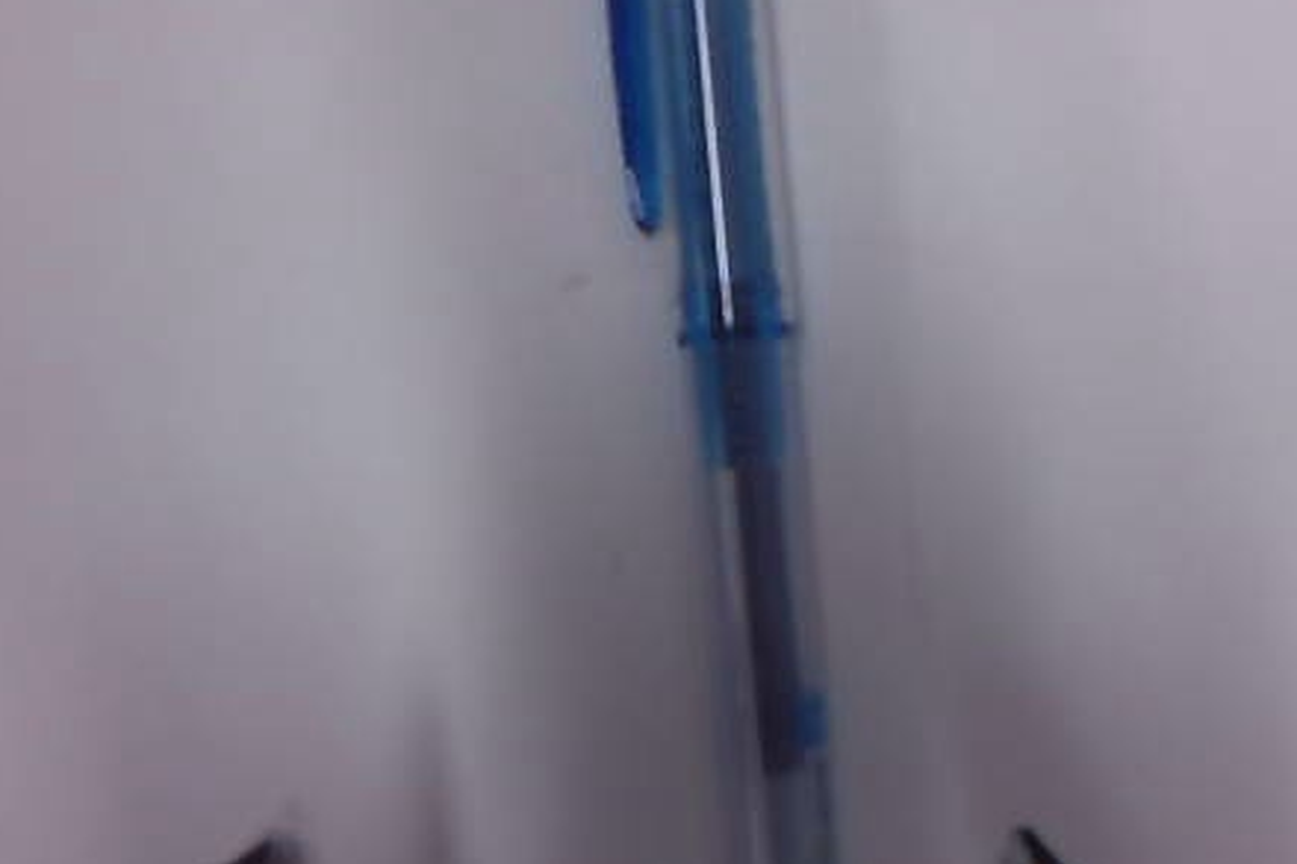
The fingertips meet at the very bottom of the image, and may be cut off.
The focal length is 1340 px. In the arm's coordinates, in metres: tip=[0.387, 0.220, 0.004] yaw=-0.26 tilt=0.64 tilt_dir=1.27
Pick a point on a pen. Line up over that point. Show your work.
Pen: pixel (750, 520)
Going straight down, the gripper lands at: (661, 716)
Error right in the picture ≈ 0.009 m
Error up in the picture ≈ 0.022 m
Picture right, in the arm's axes = (cos(yaw), sin(yaw)) = (cos(-0.26), sin(-0.26)) = (0.966, -0.257)
Picture up, in the arm's axes = (-sin(yaw), cos(yaw)) = (0.257, 0.966)
Move = error right × picture right + error up × picture up = 0.009 × (0.966, -0.257) + 0.022 × (0.257, 0.966) = (0.014, 0.019) m
Target = tip + move = (0.387, 0.220) + (0.014, 0.019) = (0.401, 0.239) m
Distance to move = √(0.014² + 0.019²) = 0.024 m
Lined up to begin with (within 0.02 m)? 0.024 ≥ 0.02, so no
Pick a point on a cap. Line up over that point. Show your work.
Cap: pixel (691, 19)
Going straight down, the gripper lands at: (661, 716)
Error right in the picture ≈ 0.001 m
Error up in the picture ≈ 0.074 m
Picture right, in the arm's axes = (cos(yaw), sin(yaw)) = (cos(-0.26), sin(-0.26)) = (0.966, -0.257)
Picture up, in the arm's axes = (-sin(yaw), cos(yaw)) = (0.257, 0.966)
Move = error right × picture right + error up × picture up = 0.001 × (0.966, -0.257) + 0.074 × (0.257, 0.966) = (0.020, 0.071) m
Target = tip + move = (0.387, 0.220) + (0.020, 0.071) = (0.407, 0.291) m
Distance to move = √(0.020² + 0.071²) = 0.074 m
Lined up to begin with (within 0.02 m)? 0.074 ≥ 0.02, so no
